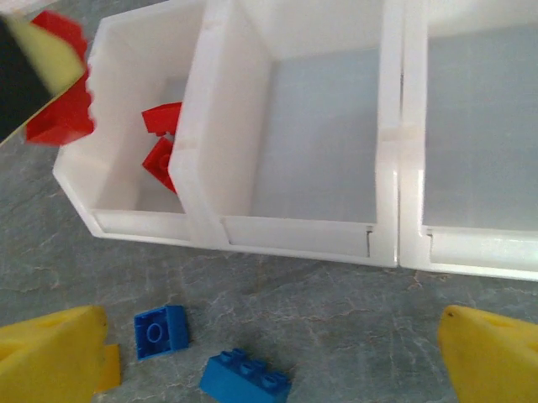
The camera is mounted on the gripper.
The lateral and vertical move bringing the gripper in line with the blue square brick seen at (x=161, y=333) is 3.1 inches to the left and 4.6 inches down.
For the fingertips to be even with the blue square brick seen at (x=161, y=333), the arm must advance 3.9 inches.
